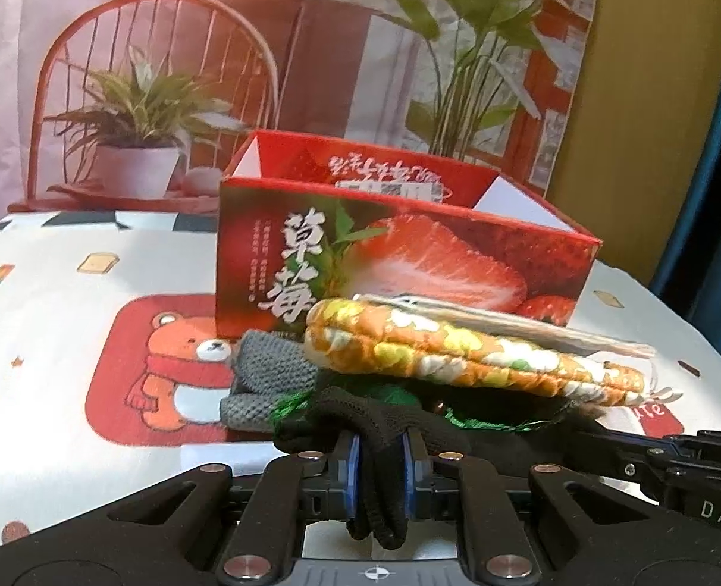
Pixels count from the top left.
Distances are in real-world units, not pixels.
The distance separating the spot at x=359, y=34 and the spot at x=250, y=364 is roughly 559 mm.
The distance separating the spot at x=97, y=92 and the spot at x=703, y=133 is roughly 1060 mm.
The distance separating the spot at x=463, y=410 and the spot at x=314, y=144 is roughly 379 mm.
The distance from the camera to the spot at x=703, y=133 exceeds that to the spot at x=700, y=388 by 223 mm.
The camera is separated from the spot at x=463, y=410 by 194 mm.
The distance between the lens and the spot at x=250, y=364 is 258 mm.
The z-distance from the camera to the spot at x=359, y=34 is 598 mm.
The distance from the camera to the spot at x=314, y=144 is 484 mm.
